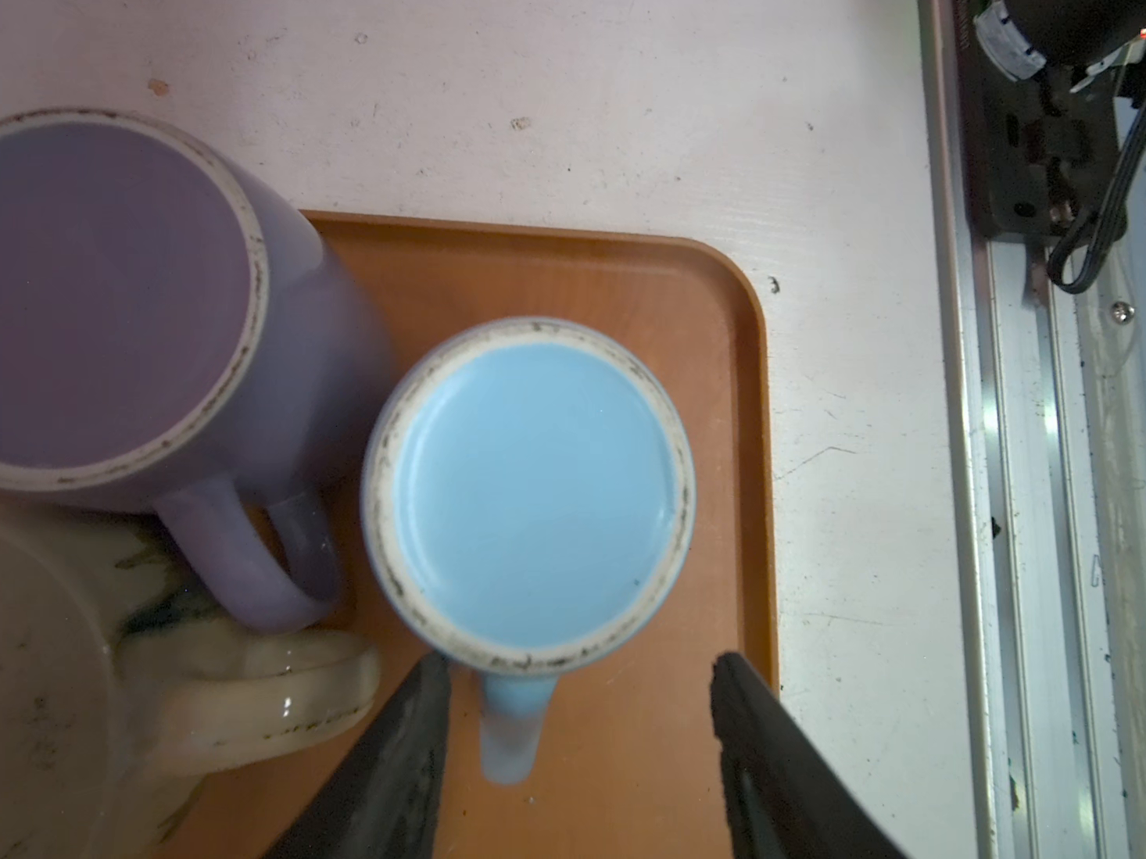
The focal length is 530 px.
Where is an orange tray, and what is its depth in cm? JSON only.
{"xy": [560, 270], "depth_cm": 20.3}
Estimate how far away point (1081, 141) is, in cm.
23.0
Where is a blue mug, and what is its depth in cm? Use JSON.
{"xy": [532, 489], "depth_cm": 9.3}
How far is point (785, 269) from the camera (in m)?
0.220
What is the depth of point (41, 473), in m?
0.098
